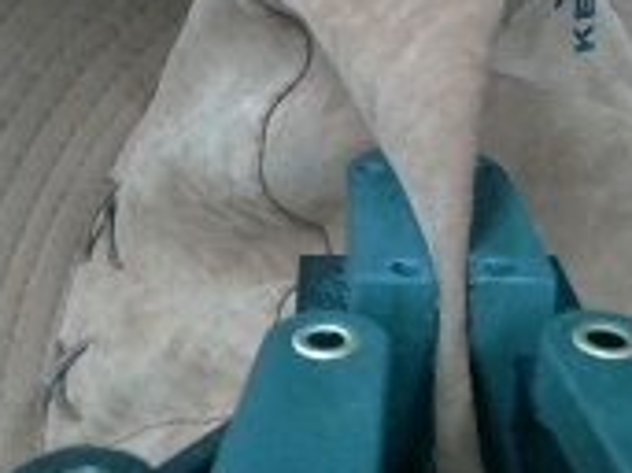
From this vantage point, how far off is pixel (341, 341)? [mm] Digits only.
77
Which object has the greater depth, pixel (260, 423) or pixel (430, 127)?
pixel (430, 127)
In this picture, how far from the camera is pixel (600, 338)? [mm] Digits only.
75
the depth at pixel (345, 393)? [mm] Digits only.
69
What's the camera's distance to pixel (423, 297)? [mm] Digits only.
85
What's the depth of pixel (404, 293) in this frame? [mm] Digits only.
85
